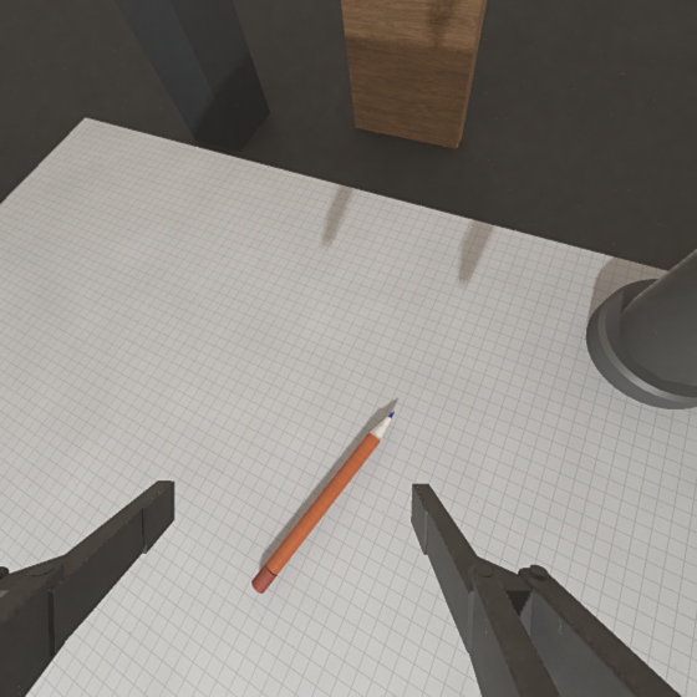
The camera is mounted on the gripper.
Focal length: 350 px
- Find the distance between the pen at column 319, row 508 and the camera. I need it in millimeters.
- Approximately 225 mm
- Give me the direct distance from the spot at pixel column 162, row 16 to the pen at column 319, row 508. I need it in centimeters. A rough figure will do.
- Approximately 164 cm
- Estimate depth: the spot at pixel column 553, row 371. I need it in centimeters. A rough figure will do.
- Approximately 25 cm
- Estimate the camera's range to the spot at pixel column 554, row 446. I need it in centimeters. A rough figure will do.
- Approximately 23 cm
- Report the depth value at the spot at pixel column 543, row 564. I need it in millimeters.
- Approximately 207 mm
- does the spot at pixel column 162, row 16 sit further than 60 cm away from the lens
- Yes
